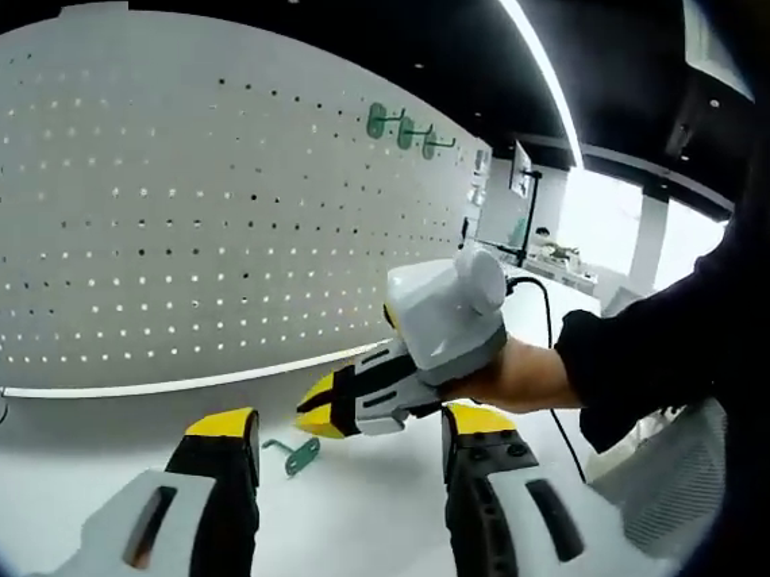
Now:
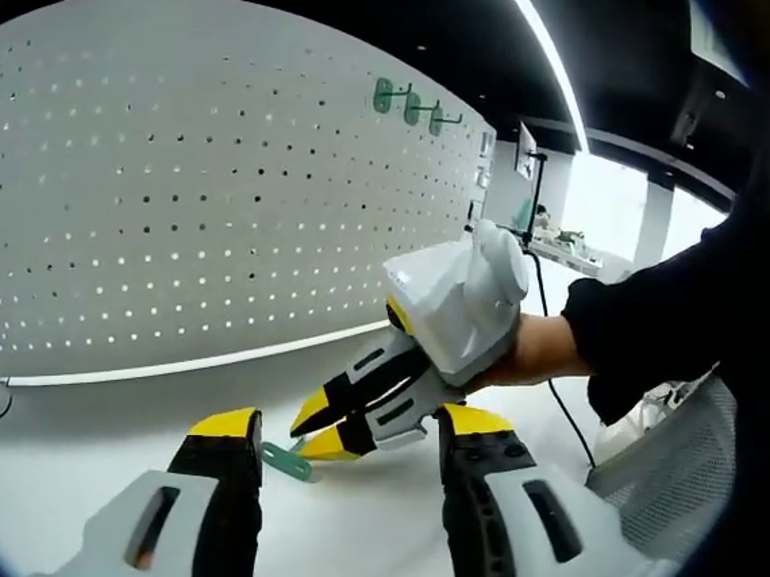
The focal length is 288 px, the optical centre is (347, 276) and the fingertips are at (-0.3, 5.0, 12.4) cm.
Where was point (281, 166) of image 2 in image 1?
[274, 193]
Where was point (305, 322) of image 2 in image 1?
[297, 345]
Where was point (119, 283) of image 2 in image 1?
[114, 303]
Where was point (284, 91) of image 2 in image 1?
[278, 116]
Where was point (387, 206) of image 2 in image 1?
[379, 230]
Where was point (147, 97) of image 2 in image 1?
[144, 121]
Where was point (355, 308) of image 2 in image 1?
[346, 331]
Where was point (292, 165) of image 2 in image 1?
[285, 191]
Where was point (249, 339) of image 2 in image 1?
[241, 361]
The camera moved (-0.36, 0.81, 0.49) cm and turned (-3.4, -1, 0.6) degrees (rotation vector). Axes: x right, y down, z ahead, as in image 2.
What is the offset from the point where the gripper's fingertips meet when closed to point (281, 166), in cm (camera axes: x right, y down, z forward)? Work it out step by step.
Match in image 1: (274, 193)
Lens distortion: small
Corrected for the turn = (274, 193) rotated by (3.4, 1, -0.6) degrees = (277, 175)
Shift in y = 175 - 166 = 9 px, too small to triangulate
Depth by eye: about 25.0 cm
Right of the camera: about -6.1 cm
Down from the camera: about -10.2 cm
Offset = (right, down, depth) - fingertips = (-6.1, -10.2, 25.0) - (-0.3, 5.0, 12.4) = (-5.8, -15.2, 12.6) cm
Between the fingers? no
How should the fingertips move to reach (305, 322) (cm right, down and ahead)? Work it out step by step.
Match in image 1: (297, 345)
Lens distortion: small
Corrected for the turn = (297, 345) rotated by (3.4, 1, -0.6) degrees = (303, 327)
Shift in y = 327 - 322 = 5 px, too small to triangulate
Depth by eye: about 34.0 cm
Right of the camera = (x - centre x) * depth / focal length = (305 - 347) * 34.0 / 288 = -5.0 cm
Down from the camera = (y - centre y) * depth / focal length = (322 - 276) * 34.0 / 288 = 5.4 cm
Offset = (right, down, depth) - fingertips = (-5.0, 5.4, 34.0) - (-0.3, 5.0, 12.4) = (-4.7, 0.4, 21.6) cm
Between the fingers? no
